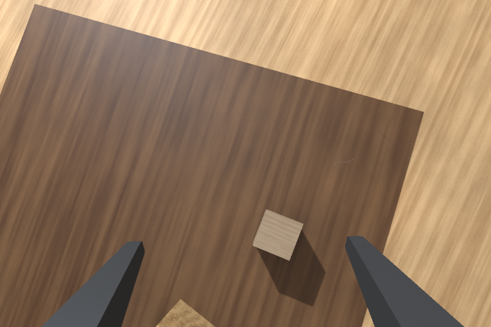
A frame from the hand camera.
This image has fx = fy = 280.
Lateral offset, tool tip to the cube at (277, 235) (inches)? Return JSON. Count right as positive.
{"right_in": 0.8}
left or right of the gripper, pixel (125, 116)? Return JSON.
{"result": "left"}
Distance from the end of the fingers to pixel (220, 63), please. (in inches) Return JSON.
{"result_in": 5.2}
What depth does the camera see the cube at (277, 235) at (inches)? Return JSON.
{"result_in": 6.2}
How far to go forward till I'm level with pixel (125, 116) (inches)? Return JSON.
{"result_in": 3.9}
